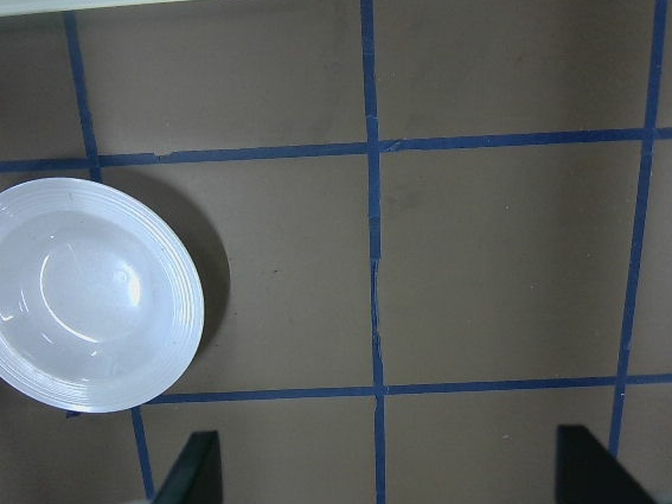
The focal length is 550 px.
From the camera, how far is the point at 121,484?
0.586 metres

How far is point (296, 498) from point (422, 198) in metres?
0.344

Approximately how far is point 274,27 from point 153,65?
10.6cm

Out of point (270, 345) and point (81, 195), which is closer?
point (81, 195)

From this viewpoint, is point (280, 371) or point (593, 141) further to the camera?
point (280, 371)

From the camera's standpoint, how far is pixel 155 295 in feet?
1.656

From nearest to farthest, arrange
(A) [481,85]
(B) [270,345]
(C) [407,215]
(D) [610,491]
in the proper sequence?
1. (D) [610,491]
2. (A) [481,85]
3. (C) [407,215]
4. (B) [270,345]

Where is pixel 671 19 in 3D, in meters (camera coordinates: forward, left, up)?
(0.438, -0.273, 0.189)

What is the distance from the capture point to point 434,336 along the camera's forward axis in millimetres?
528

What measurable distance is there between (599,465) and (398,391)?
0.434 meters

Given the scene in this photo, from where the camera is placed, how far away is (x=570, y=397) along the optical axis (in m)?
0.544

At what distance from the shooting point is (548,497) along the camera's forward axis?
58.0 cm

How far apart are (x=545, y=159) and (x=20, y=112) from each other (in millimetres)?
455

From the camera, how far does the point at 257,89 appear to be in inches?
18.26

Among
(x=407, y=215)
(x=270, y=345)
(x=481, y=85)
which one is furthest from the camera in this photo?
(x=270, y=345)

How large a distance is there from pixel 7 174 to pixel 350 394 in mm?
375

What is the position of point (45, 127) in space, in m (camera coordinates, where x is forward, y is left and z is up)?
(0.477, 0.251, 0.108)

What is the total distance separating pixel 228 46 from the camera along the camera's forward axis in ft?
1.490

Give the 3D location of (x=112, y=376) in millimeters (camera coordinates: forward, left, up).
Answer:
(520, 209, -116)

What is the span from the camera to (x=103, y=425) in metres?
0.566

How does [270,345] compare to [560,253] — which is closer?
[560,253]

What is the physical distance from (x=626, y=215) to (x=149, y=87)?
16.94 inches

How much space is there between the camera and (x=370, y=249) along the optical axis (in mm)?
504
